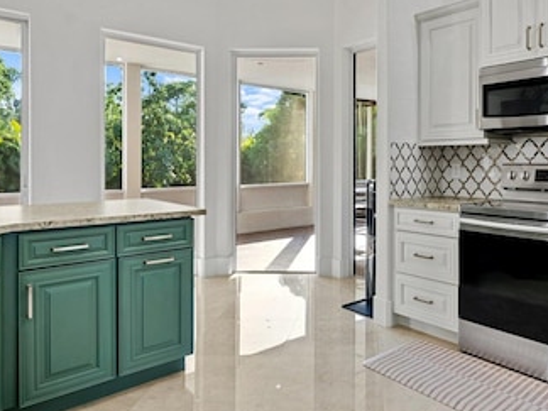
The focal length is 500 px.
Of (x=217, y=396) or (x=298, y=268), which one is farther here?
(x=298, y=268)

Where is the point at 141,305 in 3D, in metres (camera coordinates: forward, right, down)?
(2.75, -0.65, 0.49)

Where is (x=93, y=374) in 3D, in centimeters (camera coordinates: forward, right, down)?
(265, -83, 79)

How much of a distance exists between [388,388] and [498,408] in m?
0.55

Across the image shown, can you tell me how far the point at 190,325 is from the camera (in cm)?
294

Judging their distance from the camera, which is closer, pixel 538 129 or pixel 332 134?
pixel 538 129

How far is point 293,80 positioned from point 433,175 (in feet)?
8.87

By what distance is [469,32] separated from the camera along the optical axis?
3135 millimetres

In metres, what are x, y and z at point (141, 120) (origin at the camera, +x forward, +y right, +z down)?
(5.30, -1.30, -0.87)

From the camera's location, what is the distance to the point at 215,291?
4.63 m

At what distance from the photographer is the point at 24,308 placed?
8.04 feet

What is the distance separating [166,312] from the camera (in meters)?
2.84

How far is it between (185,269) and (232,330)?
3.03ft

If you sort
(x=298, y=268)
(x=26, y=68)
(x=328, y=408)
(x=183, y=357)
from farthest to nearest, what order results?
(x=298, y=268)
(x=26, y=68)
(x=183, y=357)
(x=328, y=408)

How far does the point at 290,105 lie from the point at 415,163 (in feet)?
8.47

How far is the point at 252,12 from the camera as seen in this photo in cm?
489

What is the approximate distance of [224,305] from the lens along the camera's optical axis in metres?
4.20

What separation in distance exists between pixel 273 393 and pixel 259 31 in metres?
3.47

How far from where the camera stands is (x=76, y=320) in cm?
257

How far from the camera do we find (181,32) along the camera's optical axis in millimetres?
4840

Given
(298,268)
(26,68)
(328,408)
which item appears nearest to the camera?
(328,408)

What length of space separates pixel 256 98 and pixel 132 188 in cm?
157

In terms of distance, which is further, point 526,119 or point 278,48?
point 278,48
